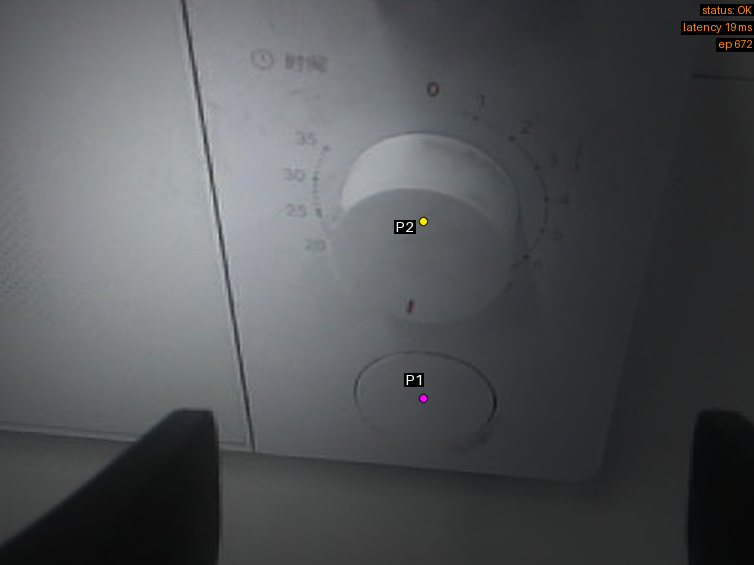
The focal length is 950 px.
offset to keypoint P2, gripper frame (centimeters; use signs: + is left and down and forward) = [0.5, -0.9, 6.8]
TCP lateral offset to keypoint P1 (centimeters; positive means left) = 0.6
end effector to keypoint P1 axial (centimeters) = 10.6
